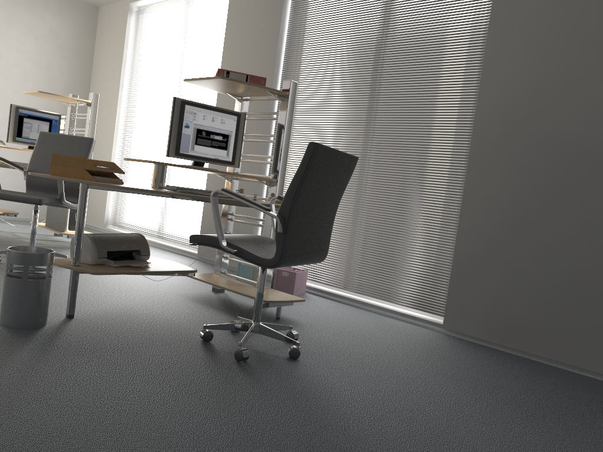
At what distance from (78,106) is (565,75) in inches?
242

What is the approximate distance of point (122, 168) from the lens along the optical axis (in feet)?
22.3

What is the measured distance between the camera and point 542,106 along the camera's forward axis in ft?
10.7

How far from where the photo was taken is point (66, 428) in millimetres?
1597

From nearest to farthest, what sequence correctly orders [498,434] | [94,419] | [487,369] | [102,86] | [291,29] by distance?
[94,419], [498,434], [487,369], [291,29], [102,86]

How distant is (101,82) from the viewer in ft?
23.0

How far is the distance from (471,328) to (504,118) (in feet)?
4.60

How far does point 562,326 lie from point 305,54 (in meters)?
3.06

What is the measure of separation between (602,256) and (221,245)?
7.13 ft

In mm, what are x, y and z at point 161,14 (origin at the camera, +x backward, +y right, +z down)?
(-6230, -1668, -2525)

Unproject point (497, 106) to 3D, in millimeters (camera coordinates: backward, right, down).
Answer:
(-3439, 1293, -789)

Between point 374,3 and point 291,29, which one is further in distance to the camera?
point 291,29

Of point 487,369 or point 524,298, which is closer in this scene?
point 487,369

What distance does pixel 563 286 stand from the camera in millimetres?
3127

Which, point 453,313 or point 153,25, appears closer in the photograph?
point 453,313

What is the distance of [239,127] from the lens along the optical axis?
3548 mm

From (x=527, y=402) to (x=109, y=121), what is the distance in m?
6.05

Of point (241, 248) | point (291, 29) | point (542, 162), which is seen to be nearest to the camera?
point (241, 248)

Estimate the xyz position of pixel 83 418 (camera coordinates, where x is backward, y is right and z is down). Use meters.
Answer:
(-1.68, -0.70, 0.62)

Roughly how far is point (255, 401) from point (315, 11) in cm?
369

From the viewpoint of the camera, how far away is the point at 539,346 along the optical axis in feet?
10.5

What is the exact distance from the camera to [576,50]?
10.3 feet

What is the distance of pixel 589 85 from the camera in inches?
121
